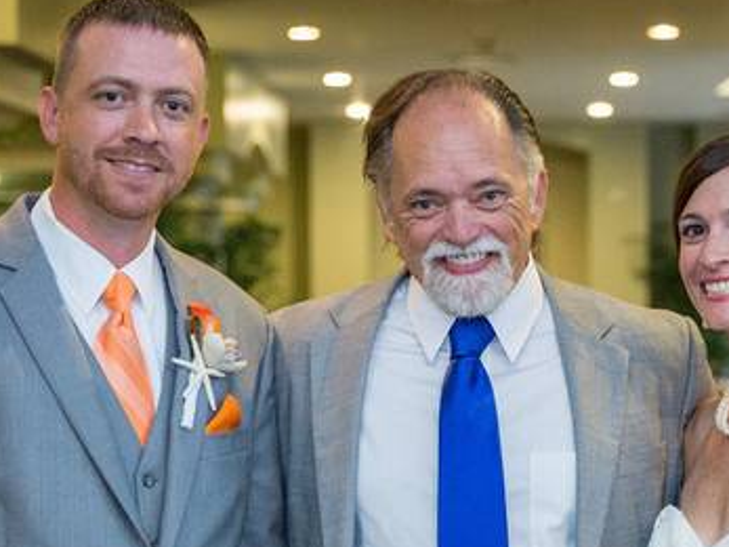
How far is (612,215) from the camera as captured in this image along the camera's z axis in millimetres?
25768

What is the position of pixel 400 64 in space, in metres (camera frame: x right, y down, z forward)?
(0.31, -1.78, 17.35)

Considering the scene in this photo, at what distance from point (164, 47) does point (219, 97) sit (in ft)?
42.9

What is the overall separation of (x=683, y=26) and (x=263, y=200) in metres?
5.50

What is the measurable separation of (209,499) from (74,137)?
508 millimetres

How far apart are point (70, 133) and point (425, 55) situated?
14.3m

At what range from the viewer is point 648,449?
2.81 meters

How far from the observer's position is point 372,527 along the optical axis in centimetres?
275

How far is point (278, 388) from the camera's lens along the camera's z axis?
2.89 meters

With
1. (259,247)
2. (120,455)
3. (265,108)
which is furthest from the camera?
(265,108)

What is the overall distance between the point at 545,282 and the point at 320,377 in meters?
0.36

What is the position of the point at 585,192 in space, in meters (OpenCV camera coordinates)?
(3.08, -1.13, 28.17)

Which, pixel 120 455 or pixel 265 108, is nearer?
pixel 120 455

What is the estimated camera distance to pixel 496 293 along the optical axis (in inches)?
108

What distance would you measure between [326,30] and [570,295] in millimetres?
12028

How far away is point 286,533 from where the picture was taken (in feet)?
9.43

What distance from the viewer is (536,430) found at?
9.12 ft

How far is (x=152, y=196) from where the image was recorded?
2.68 metres

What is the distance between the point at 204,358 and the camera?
2.70m

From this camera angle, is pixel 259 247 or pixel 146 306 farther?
pixel 259 247

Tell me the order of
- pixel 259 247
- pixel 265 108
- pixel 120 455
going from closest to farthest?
pixel 120 455
pixel 259 247
pixel 265 108

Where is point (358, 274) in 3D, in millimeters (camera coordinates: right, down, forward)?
(-76, 15, 25159)
